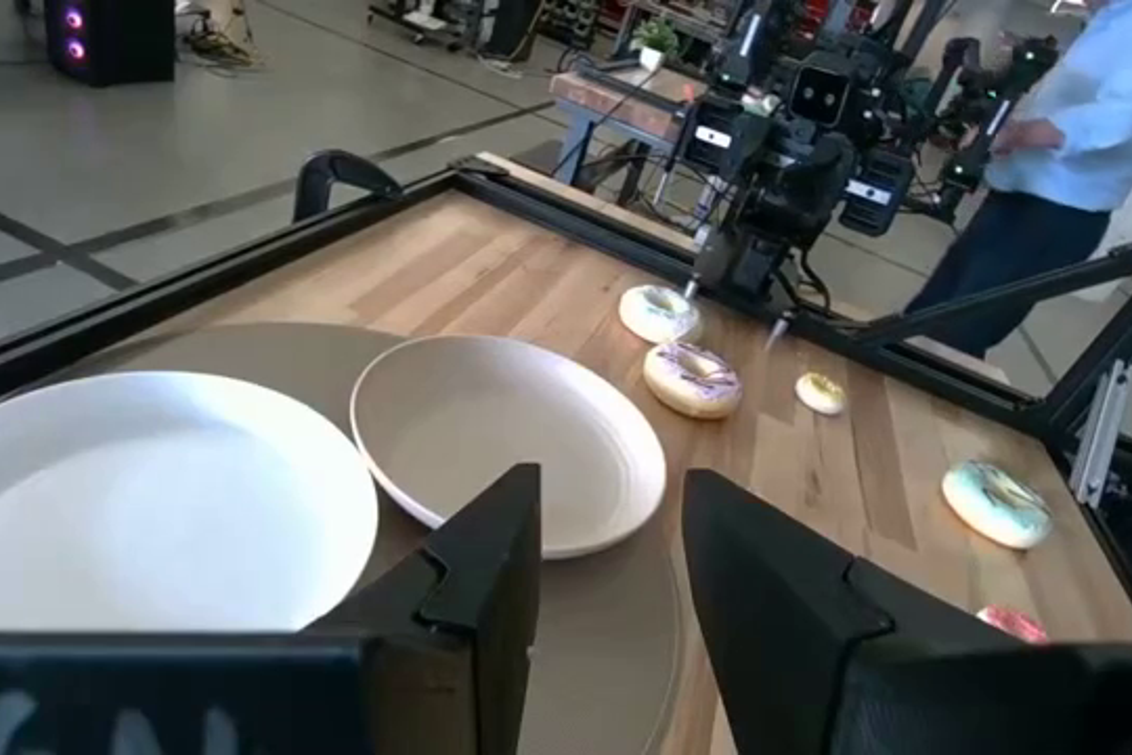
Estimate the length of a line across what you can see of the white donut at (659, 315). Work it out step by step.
Physical size ≈ 8.2 cm
Edges: (621, 314), (699, 314)
Size in the image = 699 - 621 = 78 px
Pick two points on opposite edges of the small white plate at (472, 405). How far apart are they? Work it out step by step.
Physical size ≈ 19.8 cm
Edges: (353, 400), (663, 485)
Size in the image = √((663 - 353)² + (485 - 400)²) = 321 px
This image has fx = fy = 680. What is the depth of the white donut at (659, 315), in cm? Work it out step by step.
Distance from the camera = focal length × physical size / size in the image = 680 × 8.2 / 78 = 71.5 cm
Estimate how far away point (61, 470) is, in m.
0.331
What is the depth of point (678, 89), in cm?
222.2
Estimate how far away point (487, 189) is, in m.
0.839
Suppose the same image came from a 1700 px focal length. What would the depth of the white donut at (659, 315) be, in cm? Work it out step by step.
Distance from the camera = focal length × physical size / size in the image = 1700 × 8.2 / 78 = 178.7 cm
